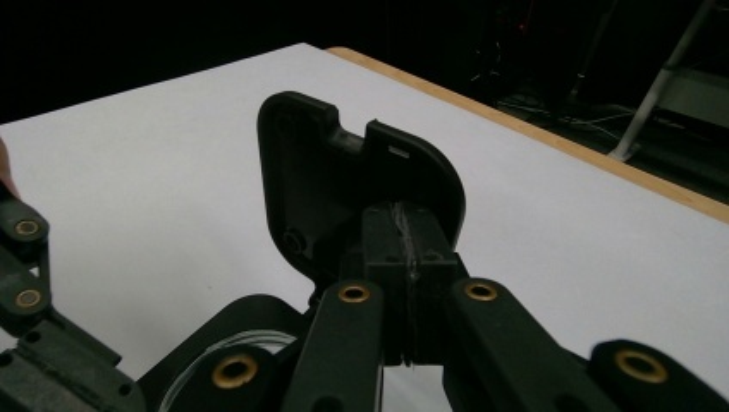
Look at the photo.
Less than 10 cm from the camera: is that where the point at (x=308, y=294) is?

No.

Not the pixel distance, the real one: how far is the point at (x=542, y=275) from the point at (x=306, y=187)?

Just about 0.211 m.

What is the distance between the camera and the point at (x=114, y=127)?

Maybe 0.385 m.

